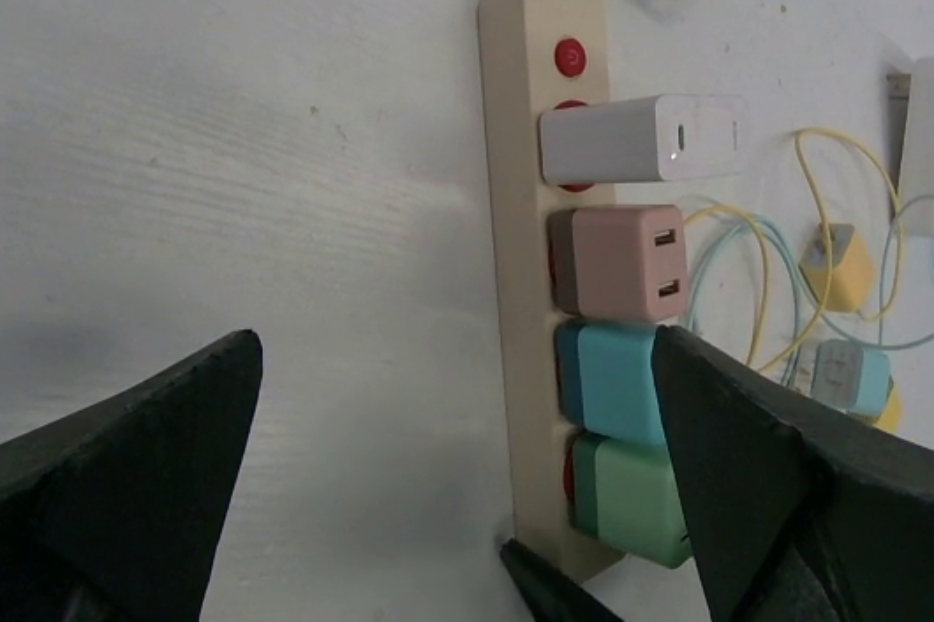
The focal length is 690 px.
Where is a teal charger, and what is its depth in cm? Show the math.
Position in the image: (608, 392)
Edges: (604, 324), (613, 438)
Size in pixels = √((613 - 604)² + (438 - 324)²) = 114 px
Physical size ≈ 4.2 cm
Distance = focal length × physical size / size in pixels = 690 × 4.2 / 114 = 25.4 cm
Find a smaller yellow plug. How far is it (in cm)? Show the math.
Position in the image: (850, 277)
Edges: (809, 285), (867, 256)
Size in pixels = √((867 - 809)² + (285 - 256)²) = 65 px
Physical size ≈ 4.3 cm
Distance = focal length × physical size / size in pixels = 690 × 4.3 / 65 = 45.6 cm
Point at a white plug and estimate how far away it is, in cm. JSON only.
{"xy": [667, 136], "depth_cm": 22.2}
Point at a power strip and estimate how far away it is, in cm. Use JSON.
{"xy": [541, 25], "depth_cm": 26.5}
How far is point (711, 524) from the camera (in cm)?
11.1
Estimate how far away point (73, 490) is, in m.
0.078
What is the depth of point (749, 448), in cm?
9.6
